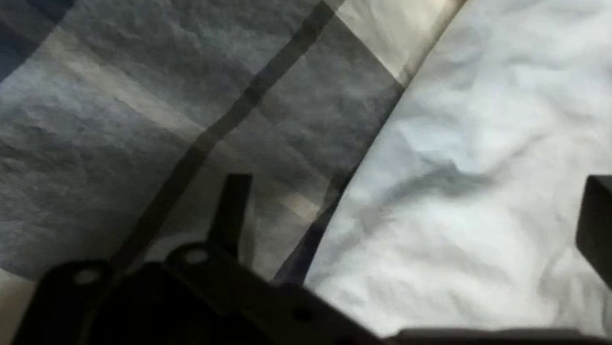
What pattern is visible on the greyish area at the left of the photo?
Crossing stripes, like plaid
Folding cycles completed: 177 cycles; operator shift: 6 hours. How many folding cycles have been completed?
177 cycles
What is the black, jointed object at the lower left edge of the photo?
It is part of the gripper to which the camera is attached.
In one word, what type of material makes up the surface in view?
Fabric
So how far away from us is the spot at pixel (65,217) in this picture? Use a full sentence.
In camera coordinates, the spot at pixel (65,217) has a depth of 0.230 meters.
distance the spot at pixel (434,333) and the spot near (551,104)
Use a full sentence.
In the real scene, the spot at pixel (434,333) and the spot near (551,104) are separated by 0.175 meters, point to point.
